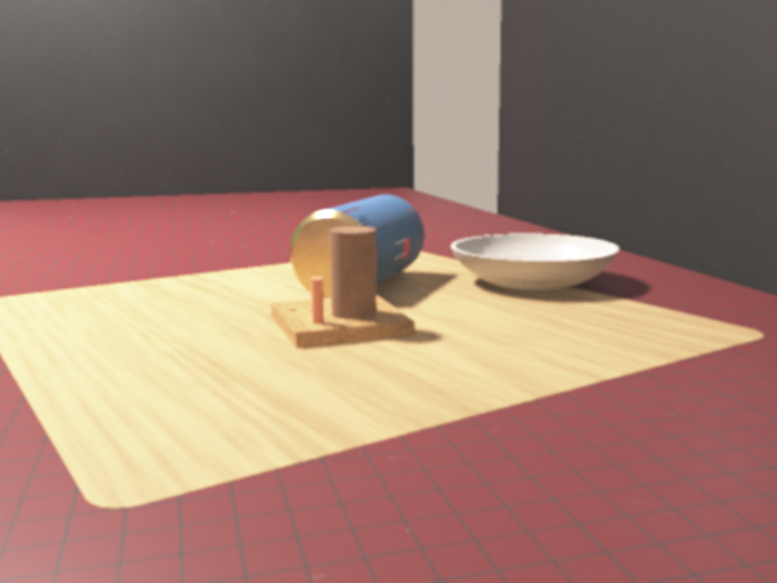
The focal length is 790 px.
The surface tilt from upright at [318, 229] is 1°.
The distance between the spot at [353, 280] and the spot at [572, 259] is 17.4 cm.
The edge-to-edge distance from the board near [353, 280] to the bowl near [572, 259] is 8.3 cm.
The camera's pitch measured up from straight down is 78°.
